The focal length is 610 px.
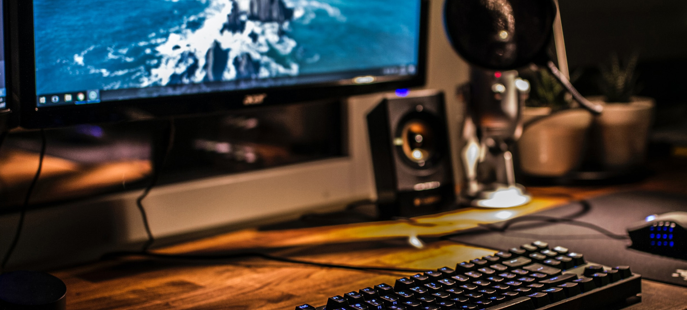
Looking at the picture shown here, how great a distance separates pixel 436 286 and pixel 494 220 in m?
0.44

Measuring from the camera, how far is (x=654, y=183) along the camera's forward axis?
4.14 feet

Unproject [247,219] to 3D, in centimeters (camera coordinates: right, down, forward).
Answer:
(-17, 11, 106)

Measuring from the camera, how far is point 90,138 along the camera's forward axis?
90 cm

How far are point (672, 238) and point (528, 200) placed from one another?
1.10 ft

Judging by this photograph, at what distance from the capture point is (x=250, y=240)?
951mm

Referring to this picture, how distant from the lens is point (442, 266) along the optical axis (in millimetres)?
751

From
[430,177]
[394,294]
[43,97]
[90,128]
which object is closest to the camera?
[394,294]

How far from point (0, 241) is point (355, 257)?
480 millimetres

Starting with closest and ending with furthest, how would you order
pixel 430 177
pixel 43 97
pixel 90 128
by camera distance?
pixel 43 97
pixel 90 128
pixel 430 177

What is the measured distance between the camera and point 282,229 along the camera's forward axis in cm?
101

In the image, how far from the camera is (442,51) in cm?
134

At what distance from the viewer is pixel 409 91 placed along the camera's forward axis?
122cm

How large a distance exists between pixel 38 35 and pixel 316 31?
42cm

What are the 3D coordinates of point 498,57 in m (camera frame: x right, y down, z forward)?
(0.26, -0.17, 1.02)

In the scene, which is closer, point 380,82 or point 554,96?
point 380,82

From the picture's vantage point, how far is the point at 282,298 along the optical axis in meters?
0.69

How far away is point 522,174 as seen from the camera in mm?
1317

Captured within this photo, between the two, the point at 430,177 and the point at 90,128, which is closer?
the point at 90,128

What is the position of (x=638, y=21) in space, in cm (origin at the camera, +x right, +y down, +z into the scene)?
(78, -36, 161)

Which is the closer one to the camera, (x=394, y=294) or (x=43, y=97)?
(x=394, y=294)

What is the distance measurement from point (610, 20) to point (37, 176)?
4.52 feet

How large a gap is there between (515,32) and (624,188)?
0.44m
